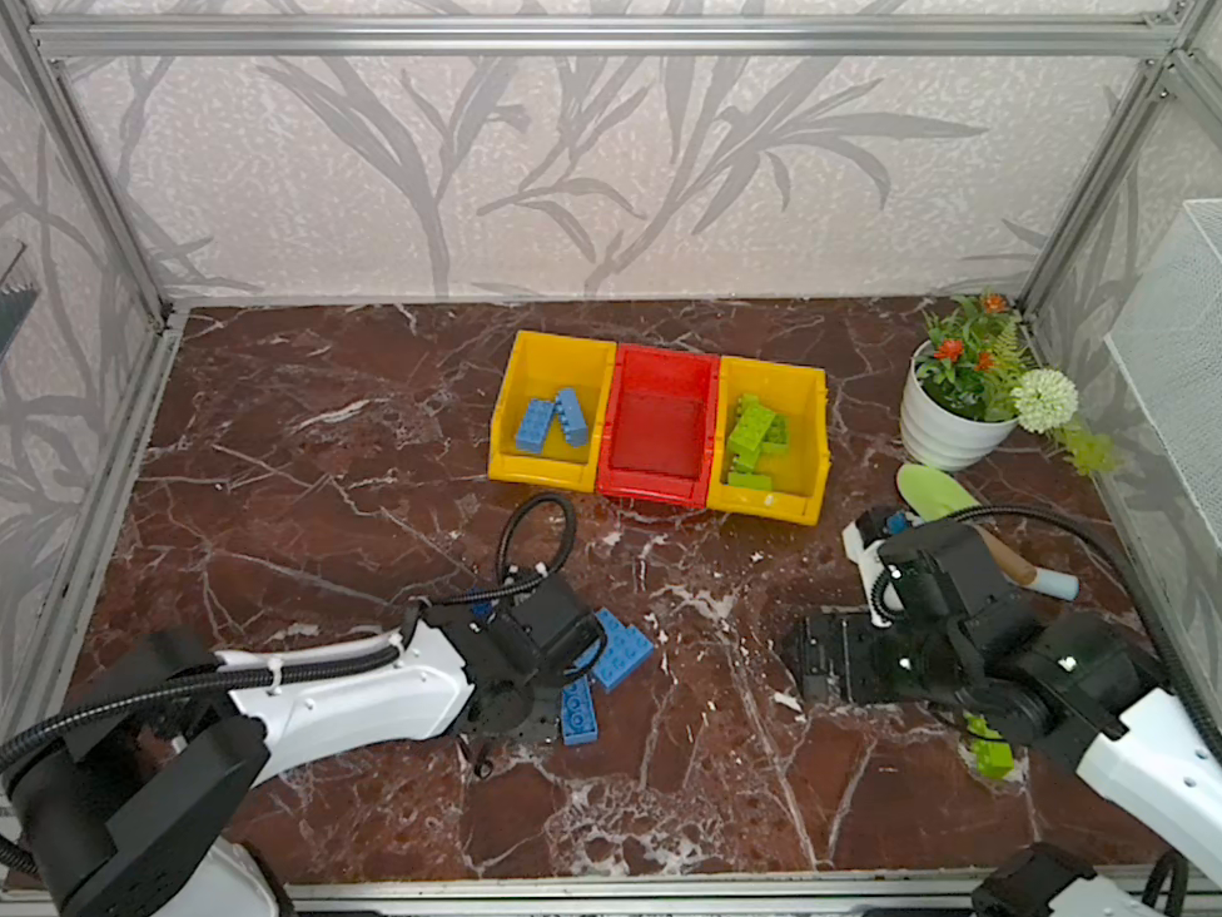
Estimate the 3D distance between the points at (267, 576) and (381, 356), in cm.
32.5
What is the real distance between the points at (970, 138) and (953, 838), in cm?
75.9
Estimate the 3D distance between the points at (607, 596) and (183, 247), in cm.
70.9
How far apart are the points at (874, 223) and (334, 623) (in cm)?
81.7
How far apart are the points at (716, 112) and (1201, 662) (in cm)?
78.2
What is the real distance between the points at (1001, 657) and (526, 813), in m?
0.45
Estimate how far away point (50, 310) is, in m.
1.04
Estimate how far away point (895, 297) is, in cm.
125.2
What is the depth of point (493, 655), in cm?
64.1
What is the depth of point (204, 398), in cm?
113.8
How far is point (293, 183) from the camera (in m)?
1.13
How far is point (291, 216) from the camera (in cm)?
116.1
